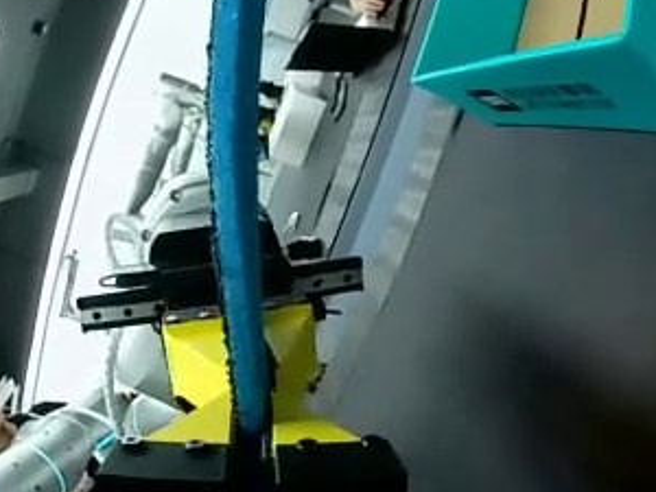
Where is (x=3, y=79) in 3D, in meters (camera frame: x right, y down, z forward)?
(-2.992, -1.565, 3.305)

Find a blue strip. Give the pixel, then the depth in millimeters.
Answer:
(241, 106), 76 millimeters

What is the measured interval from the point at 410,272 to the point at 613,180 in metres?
0.398

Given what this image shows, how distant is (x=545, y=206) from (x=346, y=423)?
492mm

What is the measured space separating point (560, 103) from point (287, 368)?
397 mm

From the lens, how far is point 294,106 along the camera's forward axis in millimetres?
1847

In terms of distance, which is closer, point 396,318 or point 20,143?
point 396,318

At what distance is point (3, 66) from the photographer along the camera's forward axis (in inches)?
126.64

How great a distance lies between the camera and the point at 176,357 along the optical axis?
13.6 cm

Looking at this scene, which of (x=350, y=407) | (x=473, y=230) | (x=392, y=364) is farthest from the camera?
(x=350, y=407)

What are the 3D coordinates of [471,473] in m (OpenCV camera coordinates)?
(0.159, 0.238, 0.428)

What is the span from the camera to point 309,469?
0.258 feet

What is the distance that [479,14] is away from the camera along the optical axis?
561 mm

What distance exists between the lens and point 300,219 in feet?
5.254

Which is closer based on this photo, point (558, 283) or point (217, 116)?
point (217, 116)

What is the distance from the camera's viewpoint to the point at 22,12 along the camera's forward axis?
3132 mm

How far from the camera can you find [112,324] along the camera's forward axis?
19.1 centimetres

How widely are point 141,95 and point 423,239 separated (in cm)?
426.5
